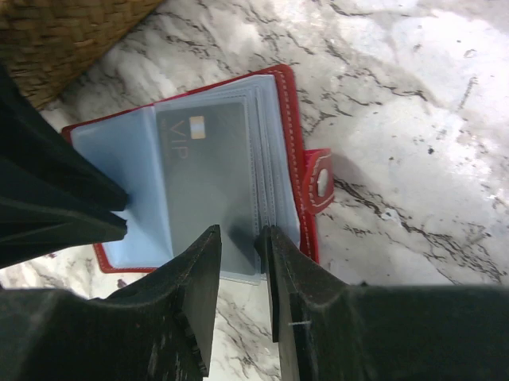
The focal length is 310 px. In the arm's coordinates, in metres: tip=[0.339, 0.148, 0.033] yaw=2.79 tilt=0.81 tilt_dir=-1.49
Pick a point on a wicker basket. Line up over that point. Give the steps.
Wicker basket: at (52, 39)
Going straight down, the gripper lands at: (250, 230)
Gap right in the image ≈ -0.093 m
Gap up in the image ≈ 0.096 m
Image right, in the arm's axes = (cos(yaw), sin(yaw)) = (cos(2.79), sin(2.79)) = (-0.939, 0.344)
Image up, in the arm's axes = (-sin(yaw), cos(yaw)) = (-0.344, -0.939)
Move = gap right · image right + gap up · image up = -0.093 · (-0.939, 0.344) + 0.096 · (-0.344, -0.939) = (0.054, -0.122) m
Target = tip + move = (0.339, 0.148) + (0.054, -0.122) = (0.393, 0.026) m
Length of the move = √(0.054² + (-0.122)²) = 0.133 m
Lined up already (within 0.02 m)? 0.133 ≥ 0.02, so no
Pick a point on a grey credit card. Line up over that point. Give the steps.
Grey credit card: at (205, 152)
Going straight down, the gripper lands at: (250, 230)
Gap right in the image ≈ -0.023 m
Gap up in the image ≈ 0.039 m
Image right, in the arm's axes = (cos(yaw), sin(yaw)) = (cos(2.79), sin(2.79)) = (-0.939, 0.344)
Image up, in the arm's axes = (-sin(yaw), cos(yaw)) = (-0.344, -0.939)
Move = gap right · image right + gap up · image up = -0.023 · (-0.939, 0.344) + 0.039 · (-0.344, -0.939) = (0.008, -0.045) m
Target = tip + move = (0.339, 0.148) + (0.008, -0.045) = (0.347, 0.103) m
Length of the move = √(0.008² + (-0.045)²) = 0.046 m
Lined up already (within 0.02 m)? 0.046 ≥ 0.02, so no
